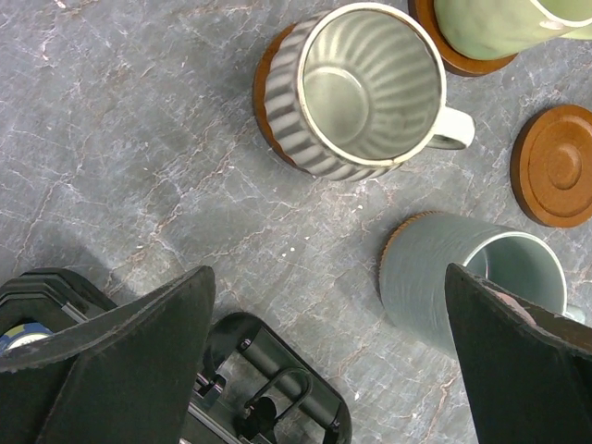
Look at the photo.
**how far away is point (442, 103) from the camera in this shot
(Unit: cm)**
21.9 cm

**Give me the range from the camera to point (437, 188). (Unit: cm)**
31.8 cm

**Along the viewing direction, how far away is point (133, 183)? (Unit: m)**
0.269 m

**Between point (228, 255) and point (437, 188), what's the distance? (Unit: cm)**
17.3 cm

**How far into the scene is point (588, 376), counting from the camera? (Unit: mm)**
62 mm

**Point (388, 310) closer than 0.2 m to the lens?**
no

